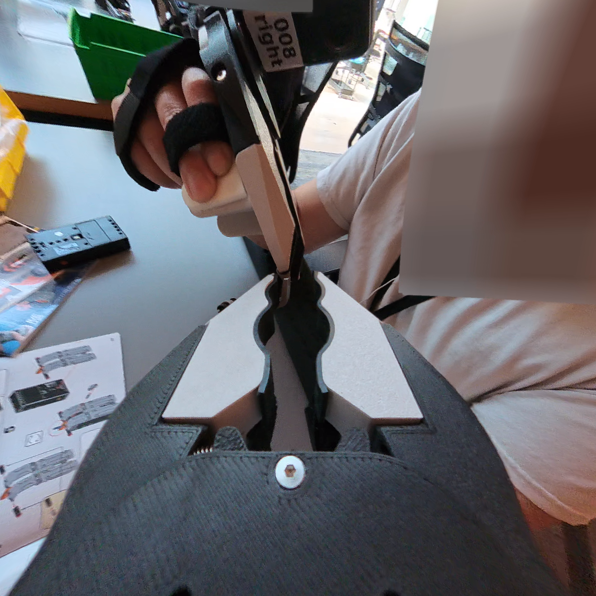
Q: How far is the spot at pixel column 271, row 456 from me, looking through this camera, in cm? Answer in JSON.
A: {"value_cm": 5.3}
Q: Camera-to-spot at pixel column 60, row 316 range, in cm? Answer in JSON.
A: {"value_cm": 31.8}
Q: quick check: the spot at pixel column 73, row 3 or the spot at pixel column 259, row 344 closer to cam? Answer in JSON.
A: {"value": "spot at pixel column 259, row 344"}
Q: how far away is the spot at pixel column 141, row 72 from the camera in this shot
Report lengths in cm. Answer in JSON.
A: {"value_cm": 14.4}
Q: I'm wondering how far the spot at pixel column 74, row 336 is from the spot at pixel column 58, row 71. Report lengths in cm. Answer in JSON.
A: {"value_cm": 72.5}
